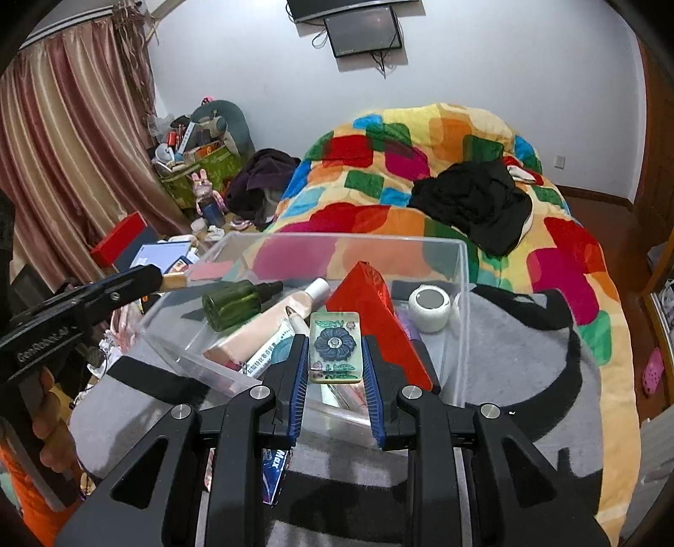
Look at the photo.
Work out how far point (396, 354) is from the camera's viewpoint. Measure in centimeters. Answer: 17.1 centimetres
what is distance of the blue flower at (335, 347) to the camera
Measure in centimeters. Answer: 11.9 centimetres
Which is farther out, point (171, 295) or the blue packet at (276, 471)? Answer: point (171, 295)
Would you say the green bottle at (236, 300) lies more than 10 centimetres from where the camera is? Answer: yes
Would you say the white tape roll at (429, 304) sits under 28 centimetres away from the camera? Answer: yes
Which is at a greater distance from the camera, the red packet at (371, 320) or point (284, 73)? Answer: point (284, 73)
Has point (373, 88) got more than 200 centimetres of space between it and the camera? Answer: no
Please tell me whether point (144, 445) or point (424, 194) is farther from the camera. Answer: point (424, 194)
